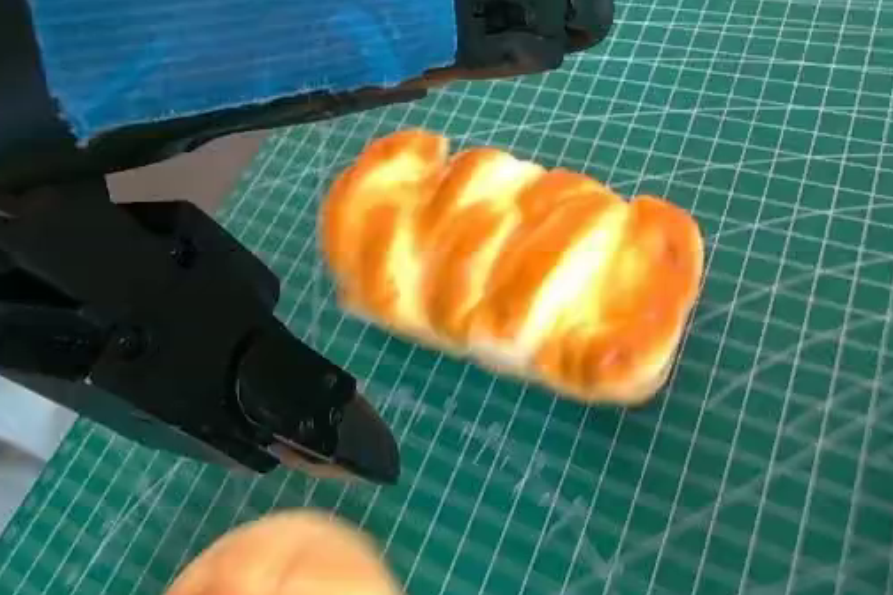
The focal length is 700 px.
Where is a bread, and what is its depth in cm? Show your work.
Position in the image: (511, 264)
Opposite edges: (322, 205), (687, 321)
Size in the image = sqrt((687 - 322)^2 + (321 - 205)^2) = 383 px
Physical size: about 11.0 cm
Distance from the camera = focal length * physical size / size in the image = 700 * 11.0 / 383 = 20.1 cm
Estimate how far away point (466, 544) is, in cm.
18.5
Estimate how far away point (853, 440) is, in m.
0.171
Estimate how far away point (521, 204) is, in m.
0.197
